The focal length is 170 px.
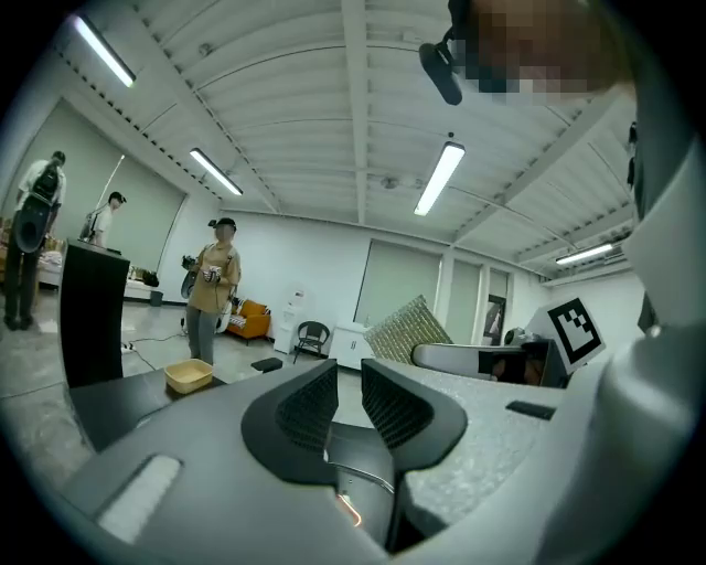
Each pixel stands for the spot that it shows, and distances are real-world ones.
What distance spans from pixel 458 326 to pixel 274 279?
13.256 feet

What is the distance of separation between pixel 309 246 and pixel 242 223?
6.601 feet

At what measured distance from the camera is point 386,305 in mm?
3262

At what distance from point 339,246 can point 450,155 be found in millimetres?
2639

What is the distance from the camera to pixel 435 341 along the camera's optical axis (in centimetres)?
16.1

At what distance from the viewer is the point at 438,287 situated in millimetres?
3265

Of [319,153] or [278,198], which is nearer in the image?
[319,153]

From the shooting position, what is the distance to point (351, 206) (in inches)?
124.11

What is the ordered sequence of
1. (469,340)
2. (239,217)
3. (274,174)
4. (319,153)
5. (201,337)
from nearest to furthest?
(201,337) < (319,153) < (274,174) < (469,340) < (239,217)

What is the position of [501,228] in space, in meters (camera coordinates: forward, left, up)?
(2.394, -2.799, 0.902)

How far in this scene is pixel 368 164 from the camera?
2.00m

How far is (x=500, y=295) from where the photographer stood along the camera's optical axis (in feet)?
10.57

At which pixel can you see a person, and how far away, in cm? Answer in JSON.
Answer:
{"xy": [211, 288], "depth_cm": 133.0}

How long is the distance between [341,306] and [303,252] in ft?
4.63

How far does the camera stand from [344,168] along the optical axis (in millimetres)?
2109

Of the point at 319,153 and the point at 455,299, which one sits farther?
the point at 455,299

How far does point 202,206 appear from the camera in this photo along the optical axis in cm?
318.0

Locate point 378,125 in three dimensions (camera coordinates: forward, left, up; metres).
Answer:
(1.373, -0.298, 1.606)
